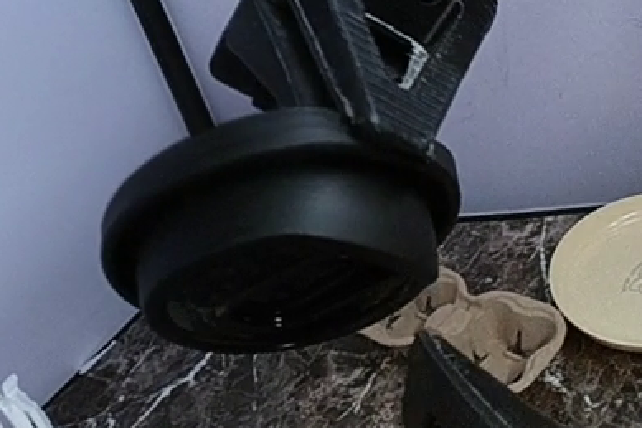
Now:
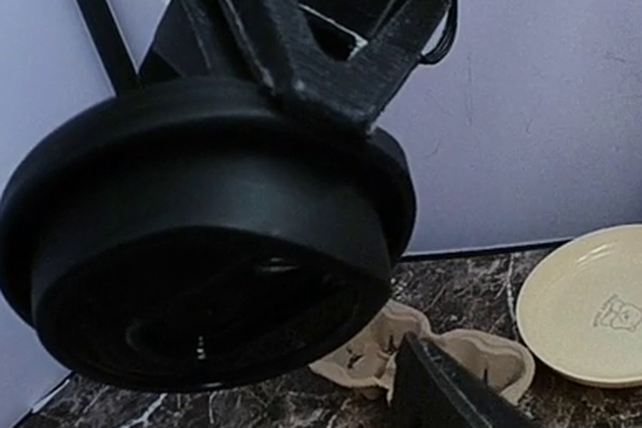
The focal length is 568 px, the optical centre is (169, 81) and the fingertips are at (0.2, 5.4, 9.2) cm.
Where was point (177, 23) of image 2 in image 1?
[252, 27]
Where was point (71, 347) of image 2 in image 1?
[175, 323]
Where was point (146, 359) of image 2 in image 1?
[232, 328]
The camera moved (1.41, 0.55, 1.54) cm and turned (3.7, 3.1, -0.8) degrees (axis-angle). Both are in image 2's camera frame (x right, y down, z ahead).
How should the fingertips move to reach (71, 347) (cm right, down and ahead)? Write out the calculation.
Match in image 1: (175, 323)
Lens distortion: too large to triangulate
Depth ≈ 10.2 cm
Right of the camera ≈ -1.9 cm
Down from the camera ≈ 5.2 cm
From the fingertips = (right, down, depth) − fingertips = (-1.9, 5.2, 10.2) − (0.2, 5.4, 9.2) = (-2.1, -0.2, 1.0) cm
Would closing now pinch that exact spot? maybe
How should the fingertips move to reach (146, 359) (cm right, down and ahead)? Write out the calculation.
Match in image 1: (232, 328)
Lens distortion: too large to triangulate
Depth ≈ 10.7 cm
Right of the camera ≈ -0.5 cm
Down from the camera ≈ 5.7 cm
From the fingertips = (right, down, depth) − fingertips = (-0.5, 5.7, 10.7) − (0.2, 5.4, 9.2) = (-0.7, 0.3, 1.5) cm
Would closing now pinch that exact spot? maybe
